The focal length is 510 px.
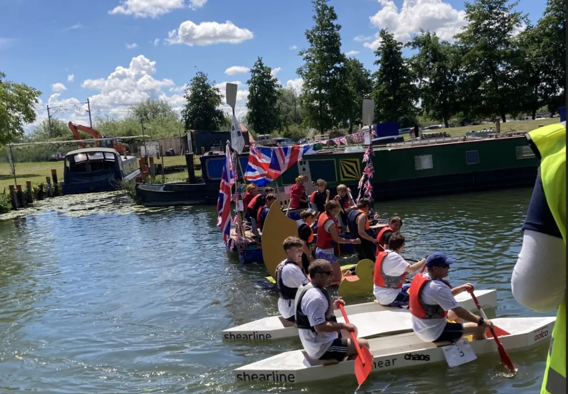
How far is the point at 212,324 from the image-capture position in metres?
9.37

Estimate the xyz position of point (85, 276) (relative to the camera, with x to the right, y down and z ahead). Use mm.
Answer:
(-5388, 2142, 13750)

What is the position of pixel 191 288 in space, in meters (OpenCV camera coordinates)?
(-2.14, 2.12, 11.70)

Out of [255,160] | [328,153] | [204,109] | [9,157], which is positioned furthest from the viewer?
[204,109]

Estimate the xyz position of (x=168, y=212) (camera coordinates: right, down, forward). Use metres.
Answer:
(-5.41, 0.71, 23.72)

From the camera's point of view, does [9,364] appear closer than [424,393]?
No

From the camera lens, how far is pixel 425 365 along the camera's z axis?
6.76 meters

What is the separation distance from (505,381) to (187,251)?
1100cm

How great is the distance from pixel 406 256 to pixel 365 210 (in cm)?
284

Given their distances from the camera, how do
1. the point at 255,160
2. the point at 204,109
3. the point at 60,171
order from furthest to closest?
the point at 204,109 → the point at 60,171 → the point at 255,160

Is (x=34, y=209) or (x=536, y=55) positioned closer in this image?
(x=34, y=209)

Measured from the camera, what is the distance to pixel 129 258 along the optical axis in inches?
604

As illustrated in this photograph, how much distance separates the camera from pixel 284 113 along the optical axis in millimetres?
63625

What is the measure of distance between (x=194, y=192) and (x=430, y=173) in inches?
440

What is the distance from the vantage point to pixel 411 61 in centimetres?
4525

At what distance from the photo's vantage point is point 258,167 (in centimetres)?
1495

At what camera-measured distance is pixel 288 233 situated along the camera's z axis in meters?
10.9

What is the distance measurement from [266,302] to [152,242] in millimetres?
8230

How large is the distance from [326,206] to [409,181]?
43.6 feet

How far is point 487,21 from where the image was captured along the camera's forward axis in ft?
139

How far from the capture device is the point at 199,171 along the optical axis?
34062 mm

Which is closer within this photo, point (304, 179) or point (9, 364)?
point (9, 364)

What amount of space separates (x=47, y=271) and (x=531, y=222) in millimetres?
14831
